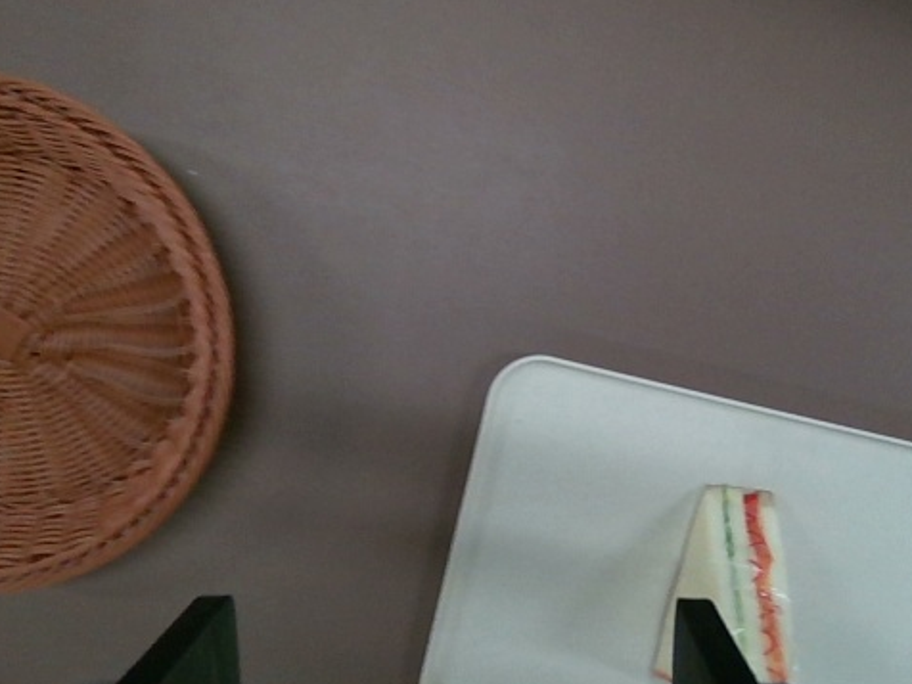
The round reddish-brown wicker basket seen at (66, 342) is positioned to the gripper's left.
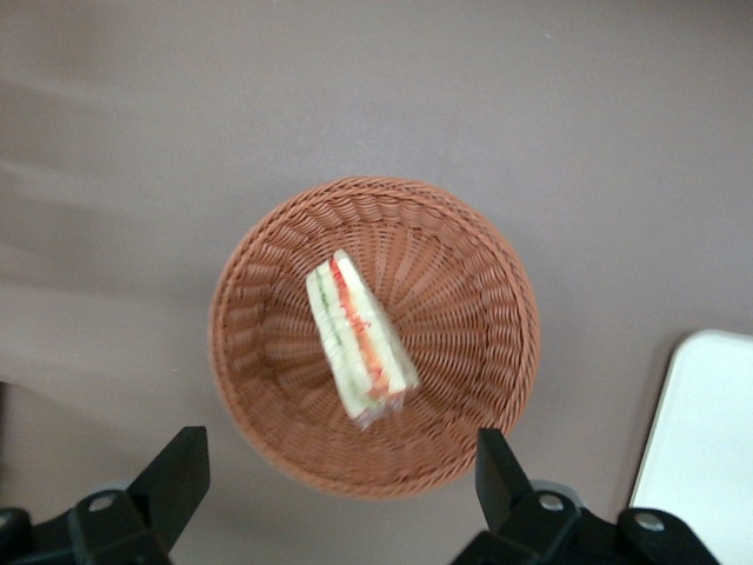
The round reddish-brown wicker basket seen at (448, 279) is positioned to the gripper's right.
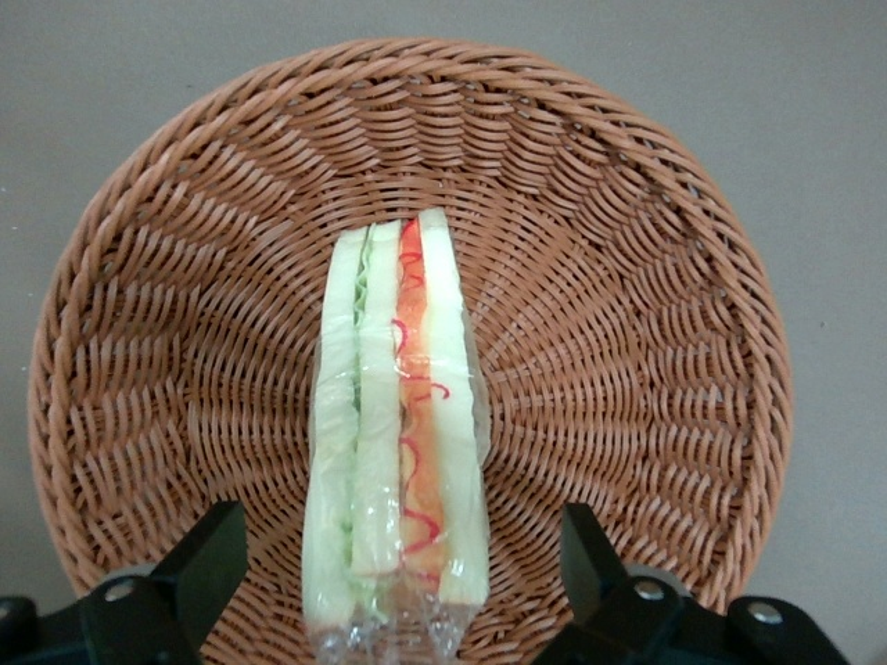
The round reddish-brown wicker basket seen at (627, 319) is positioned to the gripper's right.
